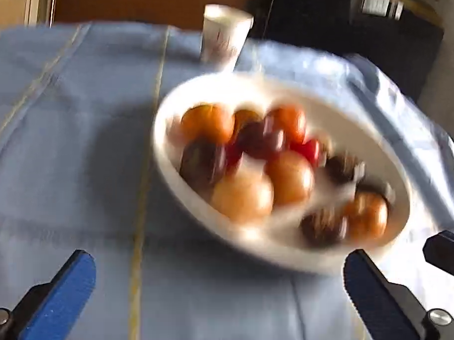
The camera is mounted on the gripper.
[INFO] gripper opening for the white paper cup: 0.064 m.
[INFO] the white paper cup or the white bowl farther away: The white paper cup.
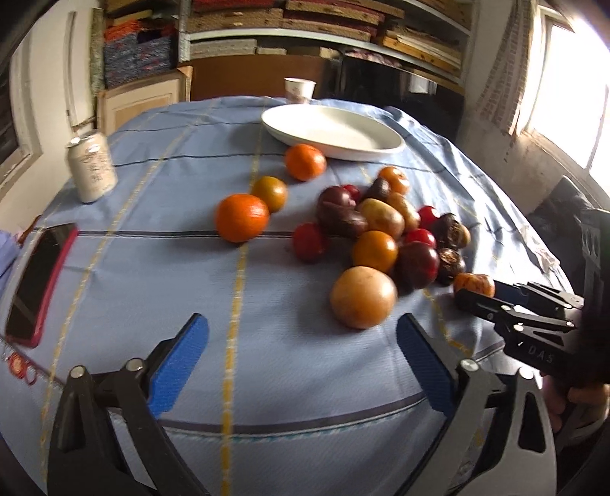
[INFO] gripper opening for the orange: 0.048 m.
